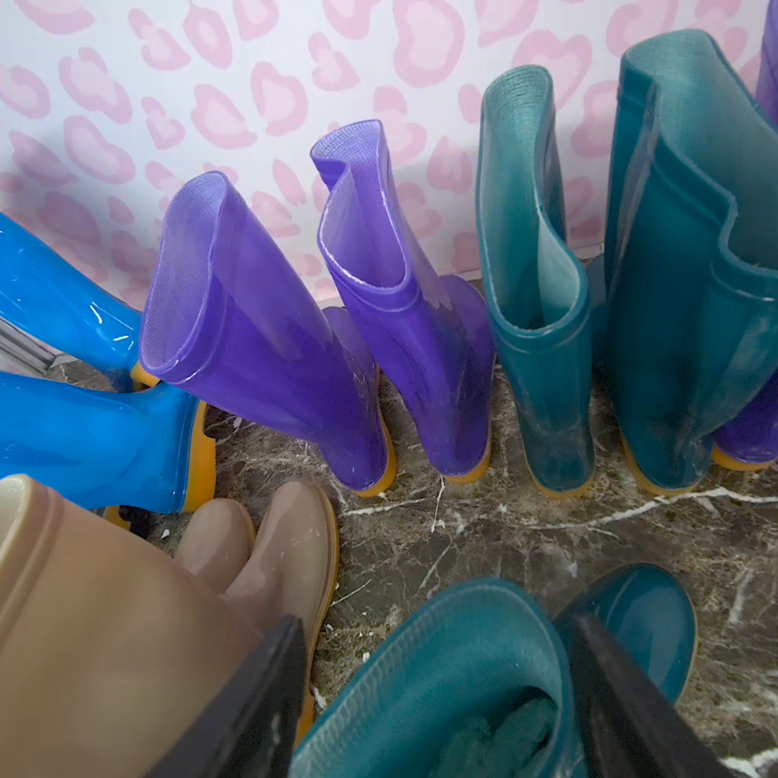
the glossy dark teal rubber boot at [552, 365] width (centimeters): 3.8
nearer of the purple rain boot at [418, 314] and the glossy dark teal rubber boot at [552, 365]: glossy dark teal rubber boot
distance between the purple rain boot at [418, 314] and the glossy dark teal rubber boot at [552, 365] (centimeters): 6.9
